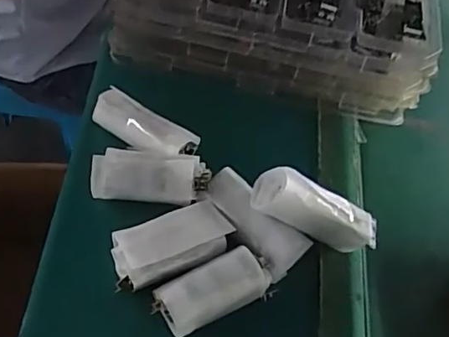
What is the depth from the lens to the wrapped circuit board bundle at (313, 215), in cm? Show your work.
Edge pixels: (255, 180), (375, 242)
True size across the line of sight ≈ 14.5 cm
Size in the image = √((375 − 255)² + (242 − 180)²) = 135 px
Focal length ≈ 530 px
Distance from the camera = focal length × true size ÷ size in the image = 530 × 14.5 ÷ 135 = 56.9 cm
